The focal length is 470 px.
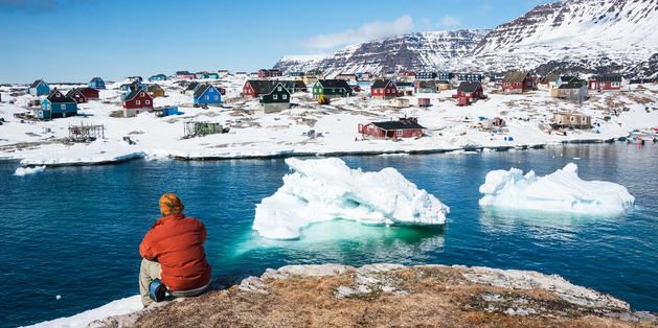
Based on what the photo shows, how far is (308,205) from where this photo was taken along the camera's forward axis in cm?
3681

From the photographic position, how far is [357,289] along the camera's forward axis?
13.3 m

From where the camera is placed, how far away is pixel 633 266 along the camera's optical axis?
88.2 ft

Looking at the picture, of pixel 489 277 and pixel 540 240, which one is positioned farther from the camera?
pixel 540 240

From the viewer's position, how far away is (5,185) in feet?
172

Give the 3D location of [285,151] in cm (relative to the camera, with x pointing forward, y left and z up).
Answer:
(7381, 686, 188)

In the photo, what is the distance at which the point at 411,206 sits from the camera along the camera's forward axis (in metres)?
33.0

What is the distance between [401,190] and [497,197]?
41.1 ft

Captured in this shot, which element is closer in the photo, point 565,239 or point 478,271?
point 478,271

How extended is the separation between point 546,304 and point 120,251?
1004 inches

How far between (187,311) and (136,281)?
50.6 feet

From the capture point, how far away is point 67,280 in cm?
2500

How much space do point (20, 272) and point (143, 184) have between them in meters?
26.6

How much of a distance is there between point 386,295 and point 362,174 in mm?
23201

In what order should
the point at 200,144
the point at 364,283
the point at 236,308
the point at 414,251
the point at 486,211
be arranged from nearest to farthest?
1. the point at 236,308
2. the point at 364,283
3. the point at 414,251
4. the point at 486,211
5. the point at 200,144

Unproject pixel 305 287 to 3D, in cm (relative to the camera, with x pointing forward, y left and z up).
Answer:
(1330, 65, -349)

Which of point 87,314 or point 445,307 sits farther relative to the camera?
point 87,314

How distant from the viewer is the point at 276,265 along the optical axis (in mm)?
26453

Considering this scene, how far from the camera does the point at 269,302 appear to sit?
483 inches

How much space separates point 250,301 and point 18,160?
2923 inches

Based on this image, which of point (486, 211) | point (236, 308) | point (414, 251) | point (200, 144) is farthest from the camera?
point (200, 144)

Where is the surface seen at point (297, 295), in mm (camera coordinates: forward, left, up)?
(12727, 845, -3536)

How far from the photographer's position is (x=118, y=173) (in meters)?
59.5
